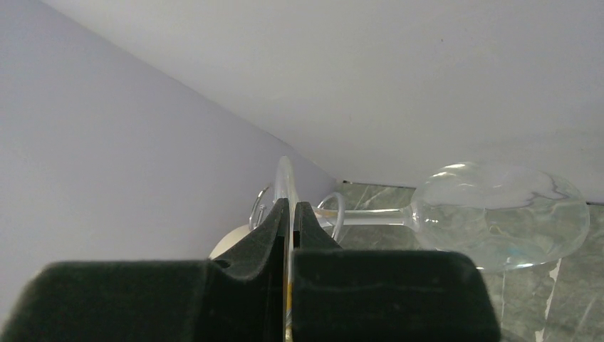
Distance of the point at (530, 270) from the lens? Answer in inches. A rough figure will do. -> Roughly 15 in.
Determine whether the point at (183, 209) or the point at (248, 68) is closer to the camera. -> Closer: the point at (248, 68)
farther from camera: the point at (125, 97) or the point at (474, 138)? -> The point at (125, 97) is deeper.
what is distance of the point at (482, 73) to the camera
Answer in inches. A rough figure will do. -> Maybe 11 in.
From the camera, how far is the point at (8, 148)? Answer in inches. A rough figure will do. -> Around 20 in.
